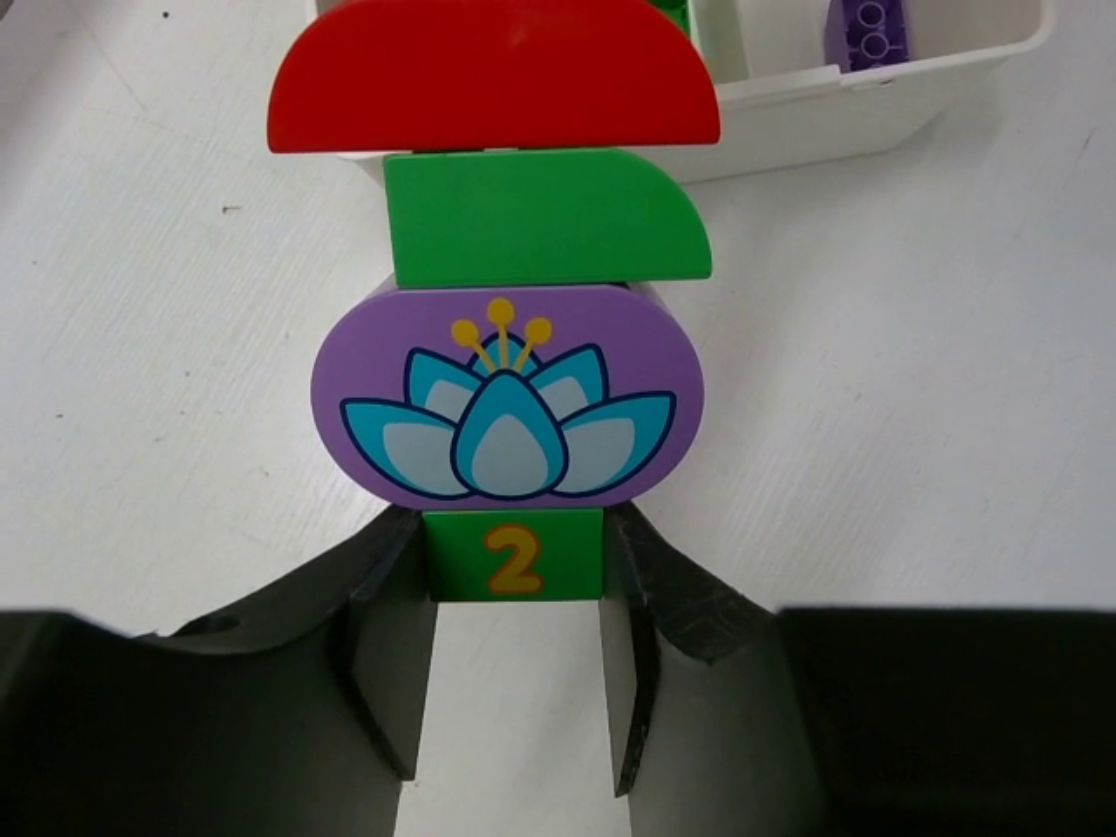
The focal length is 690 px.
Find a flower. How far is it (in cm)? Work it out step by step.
Location: (506, 428)
Edges: (407, 366), (620, 483)
Span in pixels = sqrt((620 - 407)^2 + (483 - 366)^2) = 243 px
Physical span: about 4.0 cm
Distance from the camera = focal length * physical span / span in pixels = 690 * 4.0 / 243 = 11.4 cm
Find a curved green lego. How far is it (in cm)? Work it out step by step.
Location: (579, 217)
Edges: (389, 222), (696, 212)
Span in pixels = sqrt((696 - 389)^2 + (222 - 212)^2) = 307 px
Physical span: about 4.5 cm
Distance from the camera = focal length * physical span / span in pixels = 690 * 4.5 / 307 = 10.1 cm
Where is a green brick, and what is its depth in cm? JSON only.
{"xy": [485, 557], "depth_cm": 12.5}
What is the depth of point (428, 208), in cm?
9.9
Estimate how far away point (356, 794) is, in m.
0.082
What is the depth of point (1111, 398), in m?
0.335
